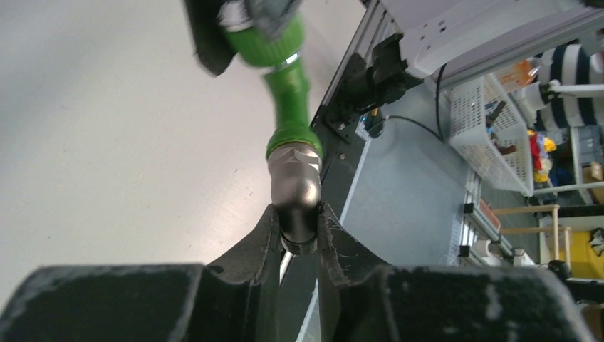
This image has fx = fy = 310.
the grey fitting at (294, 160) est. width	2 cm.
